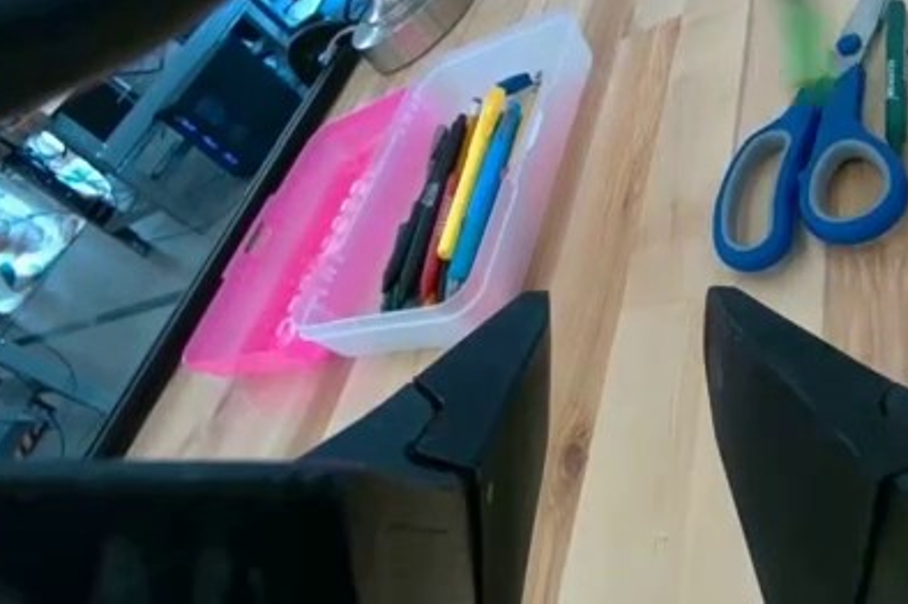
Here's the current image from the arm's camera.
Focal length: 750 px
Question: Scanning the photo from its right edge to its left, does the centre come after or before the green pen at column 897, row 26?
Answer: After

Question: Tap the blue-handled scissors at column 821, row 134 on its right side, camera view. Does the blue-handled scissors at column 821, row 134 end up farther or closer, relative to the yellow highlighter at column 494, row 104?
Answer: Closer

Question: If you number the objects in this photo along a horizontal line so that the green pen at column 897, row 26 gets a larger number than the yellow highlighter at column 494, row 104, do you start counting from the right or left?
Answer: Left

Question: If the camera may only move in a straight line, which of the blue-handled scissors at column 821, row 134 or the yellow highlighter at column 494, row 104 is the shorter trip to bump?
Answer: The blue-handled scissors

